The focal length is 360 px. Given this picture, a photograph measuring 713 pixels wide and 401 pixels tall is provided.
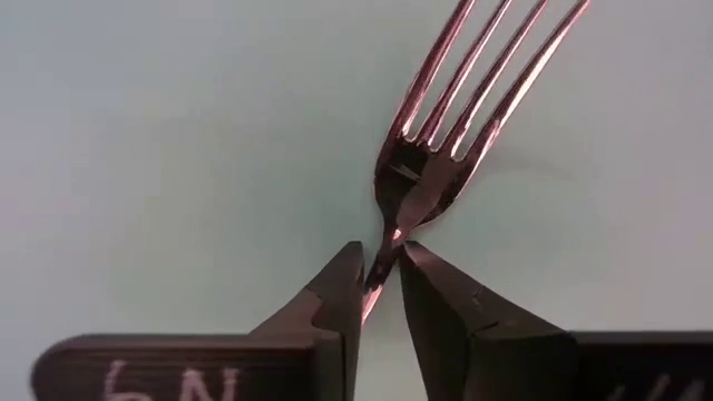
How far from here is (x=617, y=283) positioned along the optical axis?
10.4 centimetres

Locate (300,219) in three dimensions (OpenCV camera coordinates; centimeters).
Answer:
(-1.6, 0.7, 10.5)

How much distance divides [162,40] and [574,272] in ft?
0.43

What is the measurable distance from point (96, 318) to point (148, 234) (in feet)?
0.12

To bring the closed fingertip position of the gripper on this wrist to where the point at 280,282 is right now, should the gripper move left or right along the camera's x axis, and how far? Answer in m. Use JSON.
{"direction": "left", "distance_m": 0.033}

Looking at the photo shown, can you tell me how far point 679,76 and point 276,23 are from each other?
99 mm

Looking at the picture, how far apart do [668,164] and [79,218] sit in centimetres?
16.7

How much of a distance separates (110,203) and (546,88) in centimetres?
12.5

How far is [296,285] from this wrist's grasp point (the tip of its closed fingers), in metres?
0.03

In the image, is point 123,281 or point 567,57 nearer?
point 567,57

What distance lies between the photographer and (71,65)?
0.10 m

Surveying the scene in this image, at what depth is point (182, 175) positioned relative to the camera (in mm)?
104

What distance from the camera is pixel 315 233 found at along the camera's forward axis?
106mm

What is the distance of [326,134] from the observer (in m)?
0.10

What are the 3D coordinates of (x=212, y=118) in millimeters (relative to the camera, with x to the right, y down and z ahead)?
(-39, -21, 99)

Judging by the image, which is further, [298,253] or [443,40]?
[298,253]

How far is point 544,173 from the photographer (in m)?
0.10

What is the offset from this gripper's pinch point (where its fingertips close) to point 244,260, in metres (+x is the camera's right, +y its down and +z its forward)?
(-0.044, 0.001, 0.001)

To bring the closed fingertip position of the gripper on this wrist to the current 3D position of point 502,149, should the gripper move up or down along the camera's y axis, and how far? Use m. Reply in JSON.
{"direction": "up", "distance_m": 0.030}

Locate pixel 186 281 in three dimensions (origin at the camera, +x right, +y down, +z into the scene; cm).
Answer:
(-5.2, 2.6, 11.3)

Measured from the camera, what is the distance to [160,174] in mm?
104

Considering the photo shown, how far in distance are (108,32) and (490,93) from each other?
0.329ft

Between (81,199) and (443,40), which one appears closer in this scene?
(443,40)

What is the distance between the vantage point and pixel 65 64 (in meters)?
0.10

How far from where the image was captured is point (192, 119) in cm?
9.9
